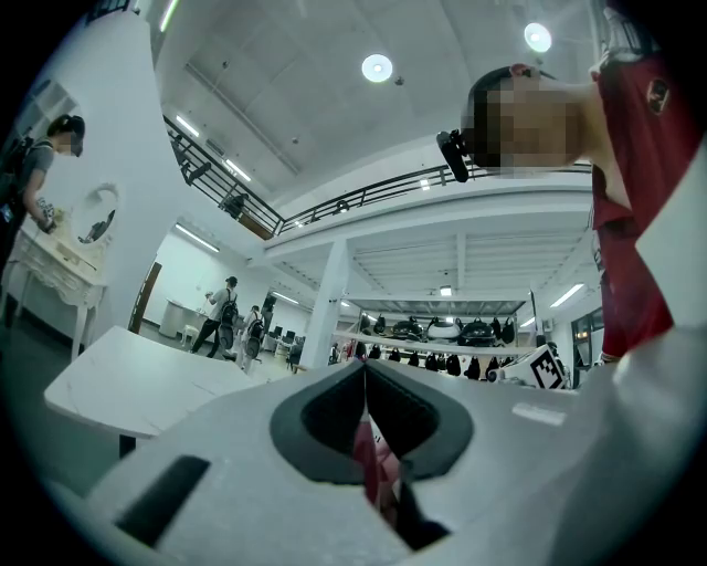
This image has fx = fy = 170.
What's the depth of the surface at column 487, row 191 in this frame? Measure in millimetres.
Approx. 1345 mm.
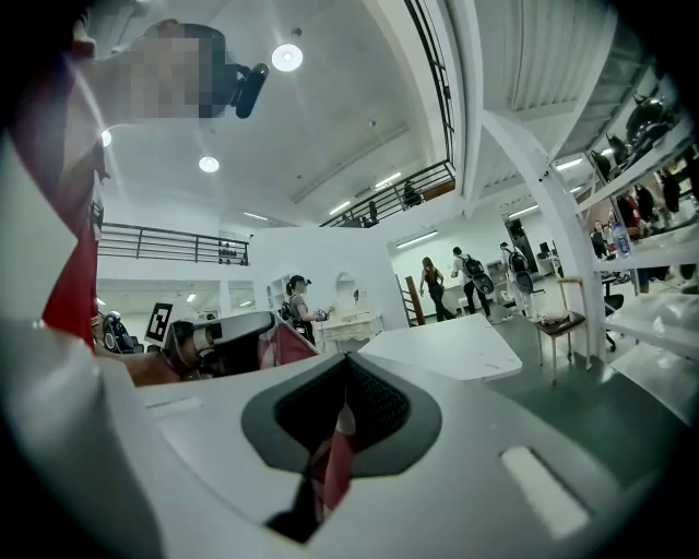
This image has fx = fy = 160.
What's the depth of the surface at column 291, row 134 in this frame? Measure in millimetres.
Approx. 3221 mm.
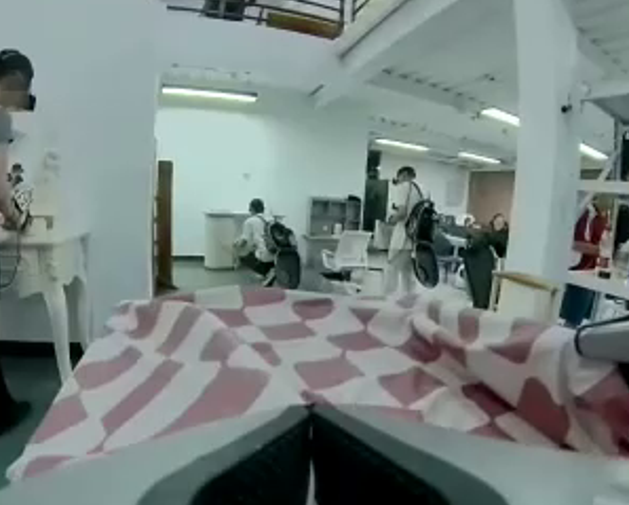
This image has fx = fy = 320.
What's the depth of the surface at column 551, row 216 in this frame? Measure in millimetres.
Approx. 1291 mm.
